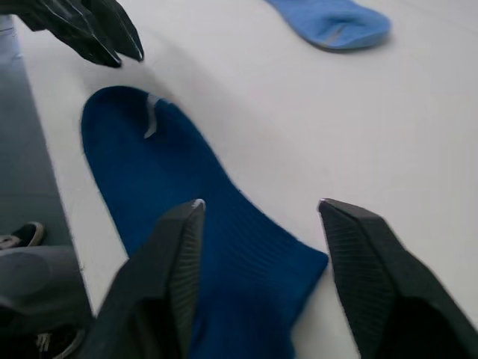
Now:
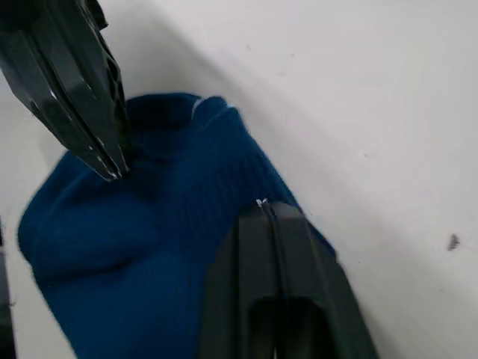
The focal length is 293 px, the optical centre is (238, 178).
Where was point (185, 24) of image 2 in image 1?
[201, 74]
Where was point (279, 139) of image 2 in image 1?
[271, 161]
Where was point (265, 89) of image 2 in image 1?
[261, 126]
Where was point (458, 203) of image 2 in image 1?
[383, 204]
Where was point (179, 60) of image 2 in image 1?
[198, 102]
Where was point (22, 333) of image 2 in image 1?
[94, 285]
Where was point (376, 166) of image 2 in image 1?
[333, 181]
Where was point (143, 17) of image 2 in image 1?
[168, 66]
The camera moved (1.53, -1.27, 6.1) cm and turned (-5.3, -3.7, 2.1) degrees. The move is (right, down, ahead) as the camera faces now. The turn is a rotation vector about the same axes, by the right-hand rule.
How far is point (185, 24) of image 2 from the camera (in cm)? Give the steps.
In image 1: (201, 74)
Lens distortion: small
Without the rotation = (201, 74) rotated by (5.3, 3.7, -2.1) degrees = (215, 44)
Shift in x = 215 - 185 = 30 px
Pixels from centre = 215 - 238 = -23 px
Depth = (focal length · move right - pixels from centre · move ahead) / shift = (293 · 1.53 - (-23) · 6.1) / 30 = (448.29 - (-140.3)) / 30 = 588.59 / 30 = 19.6 cm
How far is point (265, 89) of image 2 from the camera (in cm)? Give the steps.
In image 1: (261, 126)
Lens distortion: small
Without the rotation = (261, 126) rotated by (5.3, 3.7, -2.1) degrees = (278, 96)
Shift in x = 278 - 265 = 13 px
Pixels from centre = 278 - 238 = 40 px
Depth = (focal length · move right - pixels from centre · move ahead) / shift = (293 · 1.53 - 40 · 6.1) / 13 = (448.29 - 244) / 13 = 204.29 / 13 = 15.7 cm
